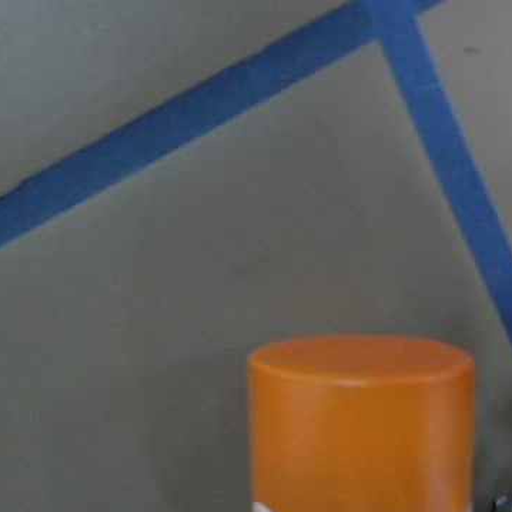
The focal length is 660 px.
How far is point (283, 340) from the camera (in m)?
0.159
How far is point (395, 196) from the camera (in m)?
0.157
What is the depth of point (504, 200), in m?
0.161
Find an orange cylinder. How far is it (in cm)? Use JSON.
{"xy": [361, 420], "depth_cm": 11.9}
